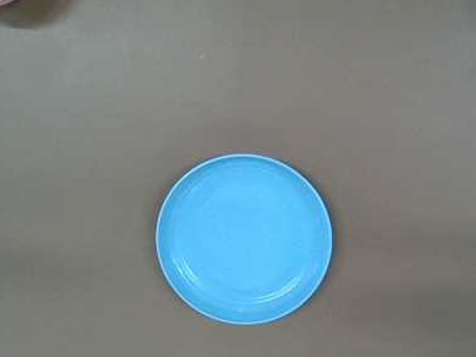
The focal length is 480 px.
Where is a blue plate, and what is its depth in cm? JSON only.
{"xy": [244, 225], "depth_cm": 55.7}
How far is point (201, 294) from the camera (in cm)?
56.6
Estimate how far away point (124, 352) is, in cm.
59.4
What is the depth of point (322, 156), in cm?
54.7
